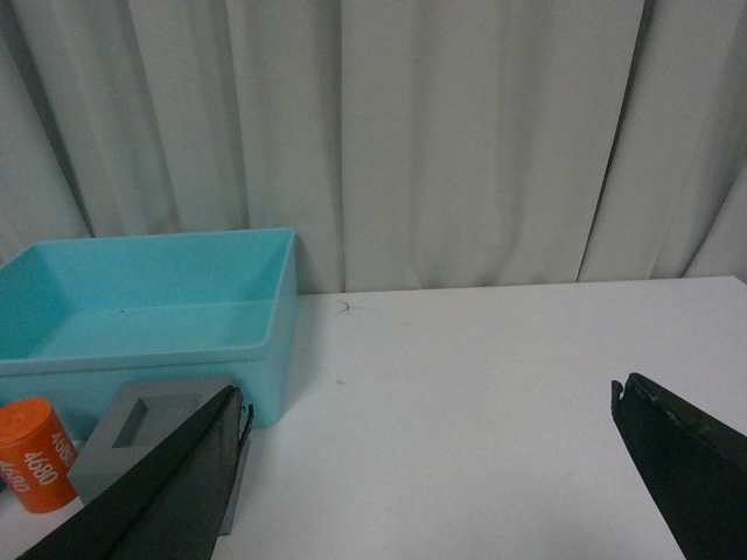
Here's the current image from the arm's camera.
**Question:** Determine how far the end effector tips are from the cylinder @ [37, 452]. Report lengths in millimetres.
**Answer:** 361 mm

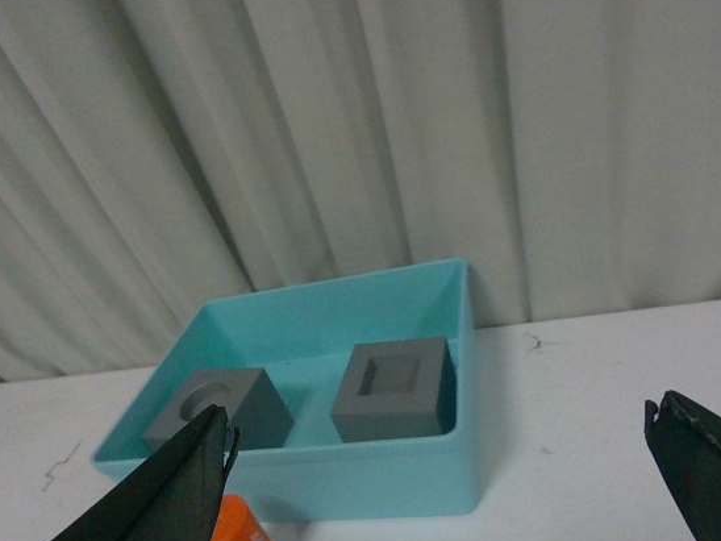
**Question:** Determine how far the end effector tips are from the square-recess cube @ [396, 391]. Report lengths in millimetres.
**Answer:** 346 mm

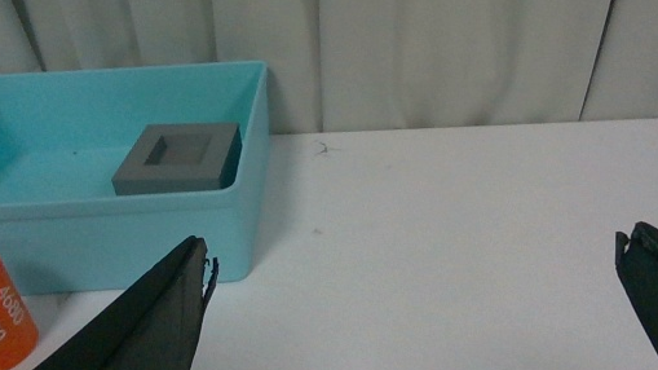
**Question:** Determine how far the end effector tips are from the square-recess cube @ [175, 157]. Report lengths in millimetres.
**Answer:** 400 mm

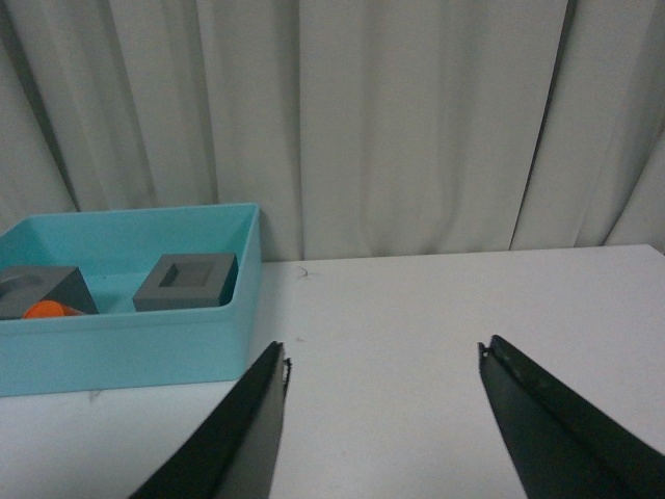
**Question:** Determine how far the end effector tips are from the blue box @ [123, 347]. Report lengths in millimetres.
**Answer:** 359 mm

